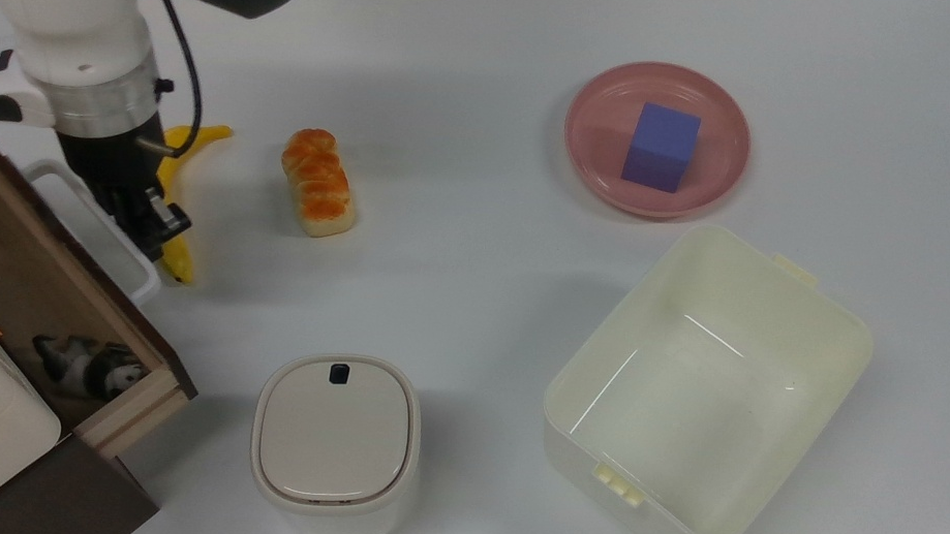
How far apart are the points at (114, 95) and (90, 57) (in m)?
0.033
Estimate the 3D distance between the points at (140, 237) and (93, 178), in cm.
9.4
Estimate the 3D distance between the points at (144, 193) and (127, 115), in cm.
8.4
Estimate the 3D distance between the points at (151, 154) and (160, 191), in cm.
3.7
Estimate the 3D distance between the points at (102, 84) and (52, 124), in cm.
5.5
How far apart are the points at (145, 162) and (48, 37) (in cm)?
13.2
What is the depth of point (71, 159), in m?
0.678
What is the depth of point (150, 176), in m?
0.702
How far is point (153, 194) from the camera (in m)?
0.717
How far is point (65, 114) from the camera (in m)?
0.624
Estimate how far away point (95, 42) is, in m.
0.585
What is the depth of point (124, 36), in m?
0.600
